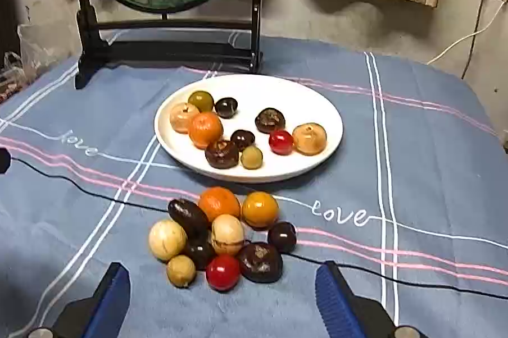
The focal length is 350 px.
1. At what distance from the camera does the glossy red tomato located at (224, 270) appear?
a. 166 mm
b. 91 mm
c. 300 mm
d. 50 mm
c
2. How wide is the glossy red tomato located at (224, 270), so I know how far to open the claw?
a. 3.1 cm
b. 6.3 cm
a
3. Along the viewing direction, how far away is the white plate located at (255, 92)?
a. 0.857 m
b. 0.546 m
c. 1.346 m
b
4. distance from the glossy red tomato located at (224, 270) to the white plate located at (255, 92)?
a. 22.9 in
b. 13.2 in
b
